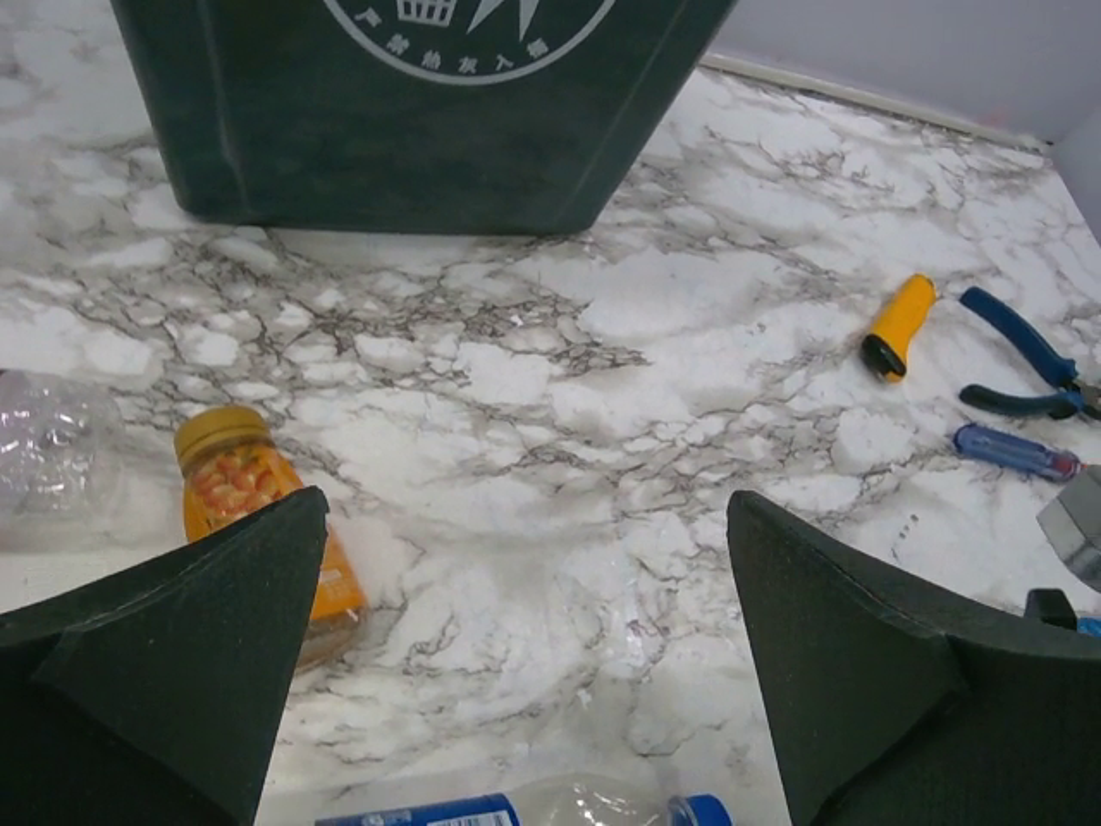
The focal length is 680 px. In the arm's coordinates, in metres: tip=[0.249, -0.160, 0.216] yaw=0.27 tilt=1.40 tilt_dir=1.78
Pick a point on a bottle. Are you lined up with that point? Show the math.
Bottle: at (234, 472)
Where the gripper would land, going straight down: (406, 663)
Error right in the picture ≈ -0.083 m
Error up in the picture ≈ 0.060 m
Picture right, in the arm's axes = (cos(yaw), sin(yaw)) = (cos(0.27), sin(0.27)) = (0.964, 0.267)
Picture up, in the arm's axes = (-sin(yaw), cos(yaw)) = (-0.267, 0.964)
Move = error right × picture right + error up × picture up = -0.083 × (0.964, 0.267) + 0.060 × (-0.267, 0.964) = (-0.096, 0.036) m
Target = tip + move = (0.249, -0.160) + (-0.096, 0.036) = (0.153, -0.124) m
Length of the move = √((-0.096)² + 0.036²) = 0.103 m
Lined up (within 0.02 m)? 0.103 ≥ 0.02, so no
